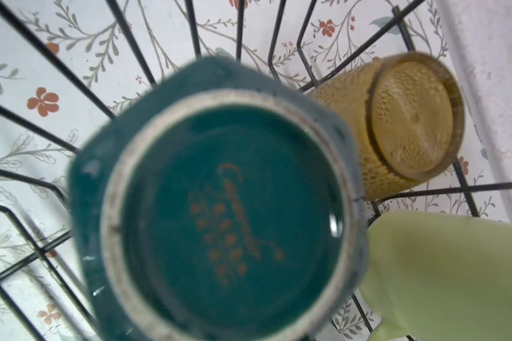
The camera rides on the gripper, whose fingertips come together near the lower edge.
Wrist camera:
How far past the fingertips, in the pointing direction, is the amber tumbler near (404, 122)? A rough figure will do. 4 centimeters
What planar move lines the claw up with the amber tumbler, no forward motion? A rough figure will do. 6 centimeters right and 7 centimeters up
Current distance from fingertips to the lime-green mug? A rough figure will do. 10 centimeters
